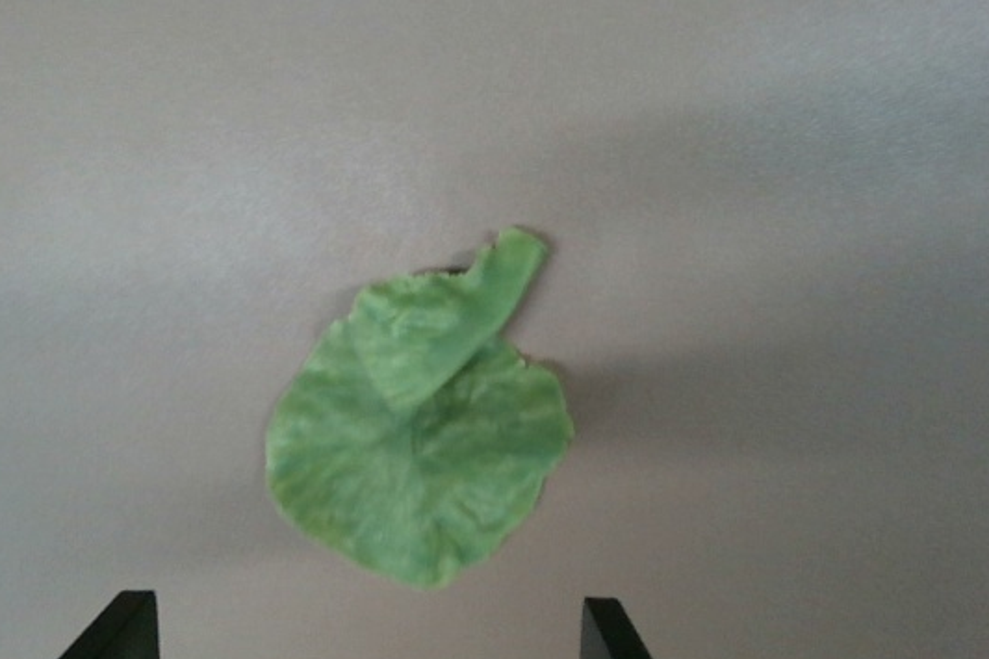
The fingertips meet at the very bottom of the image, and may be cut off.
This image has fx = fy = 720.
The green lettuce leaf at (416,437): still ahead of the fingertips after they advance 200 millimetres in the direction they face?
no
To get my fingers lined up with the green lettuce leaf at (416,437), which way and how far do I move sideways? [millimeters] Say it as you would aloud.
right by ten millimetres
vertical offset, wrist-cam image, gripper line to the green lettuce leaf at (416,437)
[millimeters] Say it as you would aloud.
up by twenty-five millimetres
